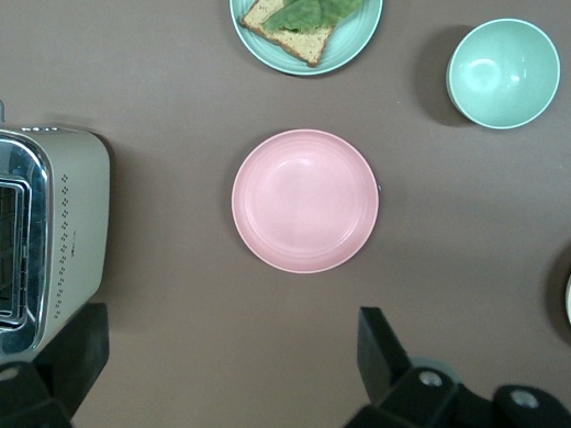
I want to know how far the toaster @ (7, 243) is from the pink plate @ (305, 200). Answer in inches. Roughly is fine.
15 inches.
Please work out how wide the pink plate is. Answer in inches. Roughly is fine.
8 inches.
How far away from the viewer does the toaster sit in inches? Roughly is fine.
18 inches.
